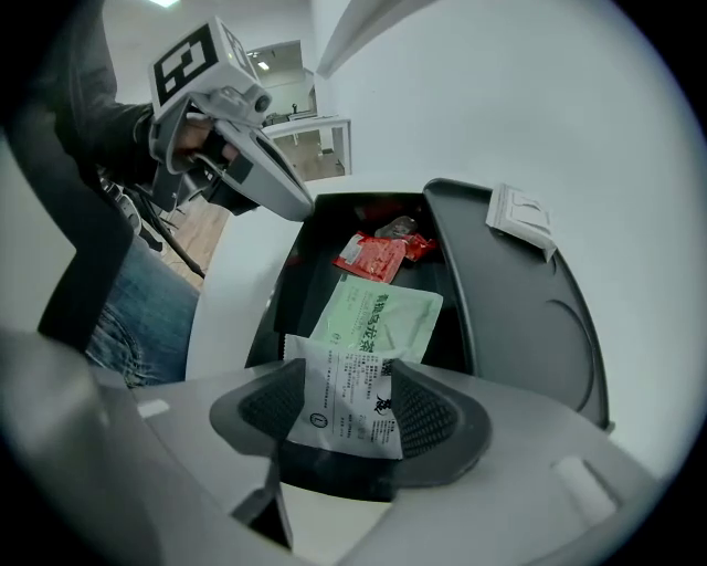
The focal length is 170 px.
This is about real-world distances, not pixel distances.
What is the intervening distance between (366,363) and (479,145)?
22.10 inches

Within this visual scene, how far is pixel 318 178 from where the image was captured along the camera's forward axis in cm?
208.0

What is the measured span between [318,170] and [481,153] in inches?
97.46

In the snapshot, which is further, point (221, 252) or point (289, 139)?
point (289, 139)

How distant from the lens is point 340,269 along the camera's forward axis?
7.20 inches

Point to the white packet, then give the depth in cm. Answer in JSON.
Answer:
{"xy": [348, 392], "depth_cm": 9.7}

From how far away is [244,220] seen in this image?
26.5 cm

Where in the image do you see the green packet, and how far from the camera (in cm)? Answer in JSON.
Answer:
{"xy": [380, 317], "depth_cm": 13.7}

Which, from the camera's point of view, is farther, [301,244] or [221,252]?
[221,252]

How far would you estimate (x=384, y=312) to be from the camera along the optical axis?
0.14m

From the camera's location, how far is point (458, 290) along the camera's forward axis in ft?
0.30

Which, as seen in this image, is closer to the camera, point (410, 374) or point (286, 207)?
point (410, 374)

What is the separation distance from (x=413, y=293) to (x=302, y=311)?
0.11 m

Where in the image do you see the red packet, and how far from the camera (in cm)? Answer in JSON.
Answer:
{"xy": [373, 257], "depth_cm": 18.0}

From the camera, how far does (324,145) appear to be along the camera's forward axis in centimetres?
263.5

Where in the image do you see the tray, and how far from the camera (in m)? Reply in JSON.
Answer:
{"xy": [453, 290], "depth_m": 0.095}

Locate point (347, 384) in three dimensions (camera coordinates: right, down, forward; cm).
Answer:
(-0.2, 6.7, 9.7)

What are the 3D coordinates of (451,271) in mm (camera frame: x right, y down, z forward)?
(67, -6, 100)

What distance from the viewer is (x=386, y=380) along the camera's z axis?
0.10 metres

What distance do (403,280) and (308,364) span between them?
0.12m

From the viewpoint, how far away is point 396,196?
0.17 metres
